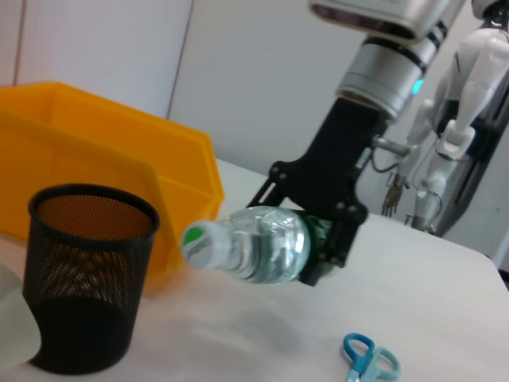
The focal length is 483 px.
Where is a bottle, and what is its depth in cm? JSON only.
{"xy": [250, 244], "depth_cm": 34.2}
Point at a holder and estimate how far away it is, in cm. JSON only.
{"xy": [79, 287], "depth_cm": 30.4}
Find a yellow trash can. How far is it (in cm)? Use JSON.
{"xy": [104, 151], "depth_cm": 39.2}
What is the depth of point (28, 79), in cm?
49.8
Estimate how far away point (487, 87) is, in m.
1.745
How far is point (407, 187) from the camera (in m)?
2.371
